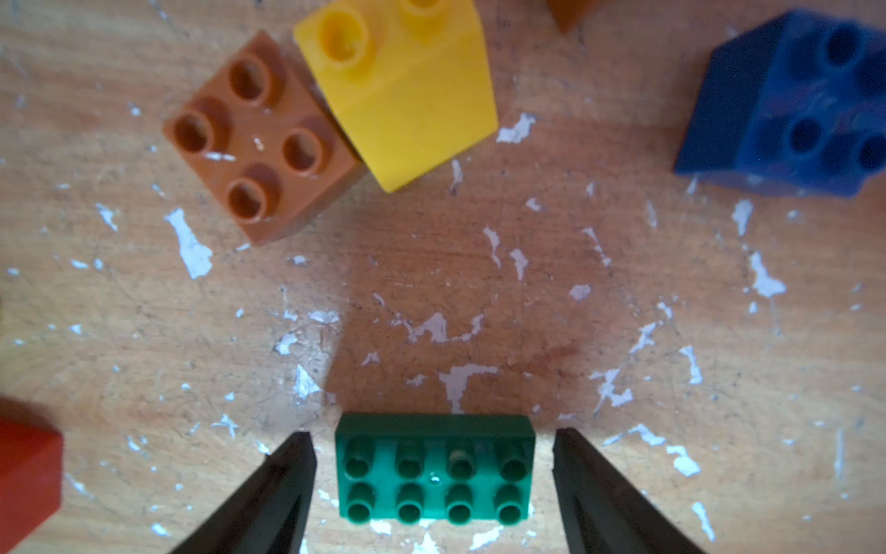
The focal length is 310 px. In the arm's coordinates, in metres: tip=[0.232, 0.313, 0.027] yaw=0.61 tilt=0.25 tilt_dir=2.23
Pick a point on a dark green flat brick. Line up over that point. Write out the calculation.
Dark green flat brick: pixel (435, 473)
Where the gripper would land: (435, 443)
Offset right in the image ≈ 0.000 m
Offset up in the image ≈ -0.010 m
Image right, in the arm's axes = (cos(yaw), sin(yaw)) = (cos(0.61), sin(0.61)) = (0.820, 0.573)
Image up, in the arm's axes = (-sin(yaw), cos(yaw)) = (-0.573, 0.820)
Move = offset right × image right + offset up × image up = 0.000 × (0.820, 0.573) + (-0.010) × (-0.573, 0.820) = (0.006, -0.008) m
Goal = tip + move = (0.232, 0.313) + (0.006, -0.008) = (0.238, 0.305) m
Length of the move = √(0.006² + (-0.008)²) = 0.010 m
Lined up to begin with (within 0.02 m)? 0.010 < 0.02, so yes
